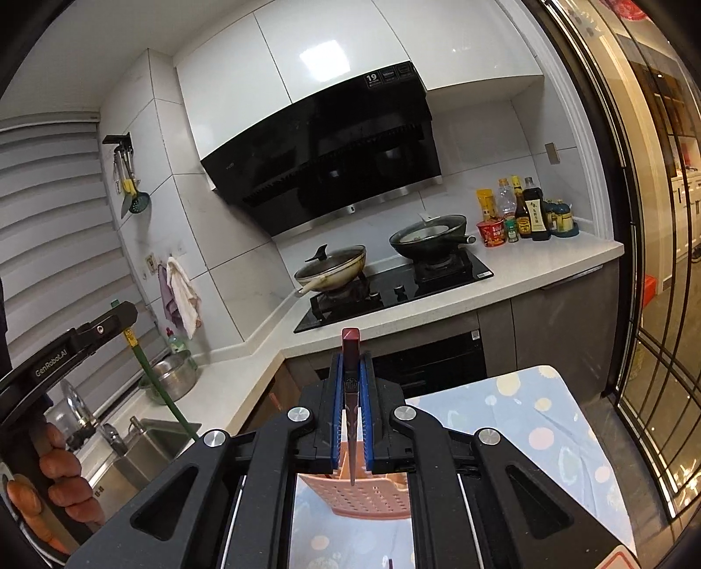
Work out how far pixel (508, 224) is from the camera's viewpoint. 1035 mm
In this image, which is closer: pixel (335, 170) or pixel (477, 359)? Pixel (477, 359)
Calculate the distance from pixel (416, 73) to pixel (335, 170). 542 mm
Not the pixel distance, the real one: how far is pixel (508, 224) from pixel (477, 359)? 623 mm
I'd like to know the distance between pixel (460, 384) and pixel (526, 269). 469 mm
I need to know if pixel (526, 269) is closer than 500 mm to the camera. No
